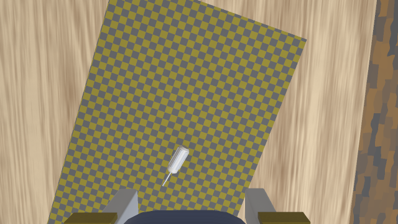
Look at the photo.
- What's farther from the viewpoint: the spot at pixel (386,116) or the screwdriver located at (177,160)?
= spot at pixel (386,116)
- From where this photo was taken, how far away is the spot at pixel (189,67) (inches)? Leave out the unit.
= 17.5
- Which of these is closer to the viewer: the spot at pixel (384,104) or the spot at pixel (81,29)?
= spot at pixel (81,29)
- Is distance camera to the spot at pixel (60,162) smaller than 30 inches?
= yes
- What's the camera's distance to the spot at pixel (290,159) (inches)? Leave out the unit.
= 18.4
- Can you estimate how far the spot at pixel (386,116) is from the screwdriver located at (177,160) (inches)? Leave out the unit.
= 54.3
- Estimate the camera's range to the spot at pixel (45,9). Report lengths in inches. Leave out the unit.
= 17.0
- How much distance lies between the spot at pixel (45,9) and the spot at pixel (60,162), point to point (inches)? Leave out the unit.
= 10.3
